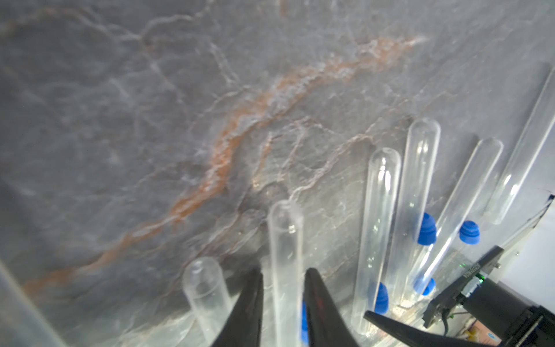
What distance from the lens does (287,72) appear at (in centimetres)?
6.3

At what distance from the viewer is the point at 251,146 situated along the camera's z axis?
0.222ft

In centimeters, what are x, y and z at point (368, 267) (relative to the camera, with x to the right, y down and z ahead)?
(6.2, 6.3, 13.7)

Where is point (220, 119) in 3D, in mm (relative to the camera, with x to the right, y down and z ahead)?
(-18, -15, 60)

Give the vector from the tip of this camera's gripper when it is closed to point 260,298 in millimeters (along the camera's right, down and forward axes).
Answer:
(-9, 2, -10)

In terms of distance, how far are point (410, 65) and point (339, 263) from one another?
0.11m

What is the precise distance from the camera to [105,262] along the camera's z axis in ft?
0.20

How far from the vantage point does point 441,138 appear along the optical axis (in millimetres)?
120

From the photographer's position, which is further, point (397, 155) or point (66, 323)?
point (397, 155)

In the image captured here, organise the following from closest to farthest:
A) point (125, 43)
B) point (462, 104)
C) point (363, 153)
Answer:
1. point (125, 43)
2. point (363, 153)
3. point (462, 104)

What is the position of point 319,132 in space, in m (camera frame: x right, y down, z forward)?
(0.016, -0.015, 0.078)

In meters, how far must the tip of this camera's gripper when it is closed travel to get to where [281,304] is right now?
0.03

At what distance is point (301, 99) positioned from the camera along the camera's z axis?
0.07 meters

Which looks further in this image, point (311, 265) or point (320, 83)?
point (311, 265)

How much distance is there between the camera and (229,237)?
0.08m

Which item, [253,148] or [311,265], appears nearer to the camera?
[253,148]

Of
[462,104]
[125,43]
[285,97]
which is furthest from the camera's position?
[462,104]

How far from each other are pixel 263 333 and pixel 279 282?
0.04 meters

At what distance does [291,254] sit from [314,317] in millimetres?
29

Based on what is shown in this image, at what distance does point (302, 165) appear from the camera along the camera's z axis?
81 mm

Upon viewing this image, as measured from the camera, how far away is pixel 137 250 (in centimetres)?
6.4

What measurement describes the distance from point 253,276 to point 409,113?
10.5 centimetres

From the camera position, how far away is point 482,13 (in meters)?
0.09

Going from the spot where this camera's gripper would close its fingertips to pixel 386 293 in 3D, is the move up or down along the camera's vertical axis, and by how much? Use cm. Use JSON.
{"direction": "down", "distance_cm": 4.1}

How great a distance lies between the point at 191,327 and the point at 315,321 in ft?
0.20

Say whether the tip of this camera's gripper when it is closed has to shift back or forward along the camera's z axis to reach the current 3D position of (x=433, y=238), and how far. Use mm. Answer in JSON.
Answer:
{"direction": "forward", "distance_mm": 43}

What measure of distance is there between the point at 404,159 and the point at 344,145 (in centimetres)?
4.8
